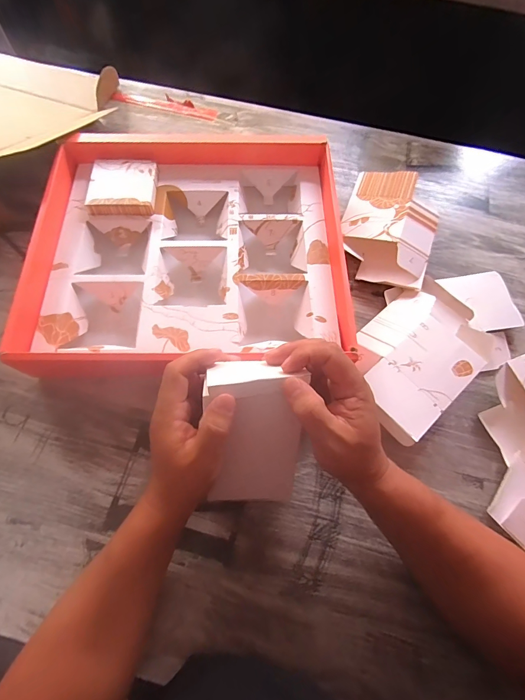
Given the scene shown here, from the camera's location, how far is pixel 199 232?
50.7cm

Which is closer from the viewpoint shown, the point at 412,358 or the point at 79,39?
the point at 412,358

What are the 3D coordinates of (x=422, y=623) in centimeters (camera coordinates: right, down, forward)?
(15.4, 26.3, 34.0)

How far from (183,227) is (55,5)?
2210 millimetres

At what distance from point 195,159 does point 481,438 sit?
527 mm

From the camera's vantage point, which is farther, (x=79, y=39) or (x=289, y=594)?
(x=79, y=39)

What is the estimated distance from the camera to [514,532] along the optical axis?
356 millimetres

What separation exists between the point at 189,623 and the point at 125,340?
316 mm

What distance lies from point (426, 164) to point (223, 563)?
65.3cm

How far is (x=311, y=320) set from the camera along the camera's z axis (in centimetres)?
41.4

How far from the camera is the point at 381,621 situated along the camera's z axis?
1.119 feet

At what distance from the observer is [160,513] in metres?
0.292

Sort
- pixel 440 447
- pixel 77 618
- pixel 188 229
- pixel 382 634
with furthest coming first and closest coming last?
pixel 188 229 → pixel 440 447 → pixel 382 634 → pixel 77 618

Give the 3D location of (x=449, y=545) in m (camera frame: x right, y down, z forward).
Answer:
(0.153, 0.160, 0.291)

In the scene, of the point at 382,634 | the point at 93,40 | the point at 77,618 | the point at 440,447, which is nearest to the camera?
the point at 77,618

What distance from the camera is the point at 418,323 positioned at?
42.3cm

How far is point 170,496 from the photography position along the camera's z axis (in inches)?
11.37

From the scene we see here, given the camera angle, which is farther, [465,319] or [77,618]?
[465,319]

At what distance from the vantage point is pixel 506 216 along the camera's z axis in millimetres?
549

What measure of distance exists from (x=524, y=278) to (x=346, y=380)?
395 millimetres

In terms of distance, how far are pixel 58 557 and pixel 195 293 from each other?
1.061ft

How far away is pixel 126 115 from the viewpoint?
61.0cm

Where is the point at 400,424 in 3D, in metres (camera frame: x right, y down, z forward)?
(0.146, 0.079, 0.375)
